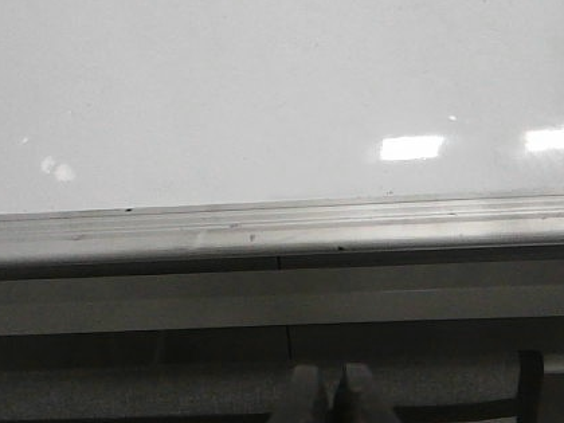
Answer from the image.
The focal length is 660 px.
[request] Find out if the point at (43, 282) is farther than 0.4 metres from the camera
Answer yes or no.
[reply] no
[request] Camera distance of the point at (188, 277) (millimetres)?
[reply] Its depth is about 273 millimetres.
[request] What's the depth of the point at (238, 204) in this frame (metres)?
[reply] It's about 0.27 metres away.
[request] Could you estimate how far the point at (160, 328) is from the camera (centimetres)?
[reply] 30 centimetres, roughly.
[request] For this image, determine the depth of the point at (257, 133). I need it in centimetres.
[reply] The depth is 26 centimetres.
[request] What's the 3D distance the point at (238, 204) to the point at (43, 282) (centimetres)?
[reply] approx 9 centimetres
